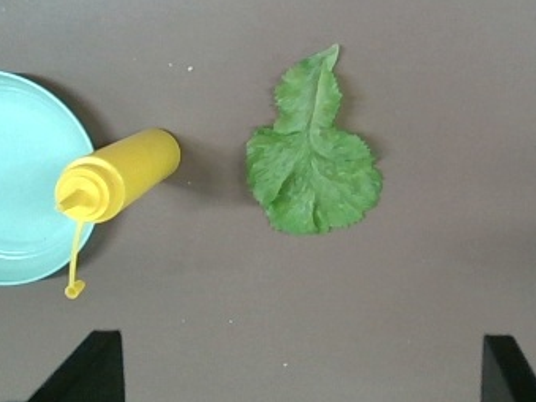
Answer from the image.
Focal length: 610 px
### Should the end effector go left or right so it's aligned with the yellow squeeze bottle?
left

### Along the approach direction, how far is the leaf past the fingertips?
about 15.1 inches

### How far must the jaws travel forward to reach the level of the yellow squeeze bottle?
about 10.0 inches

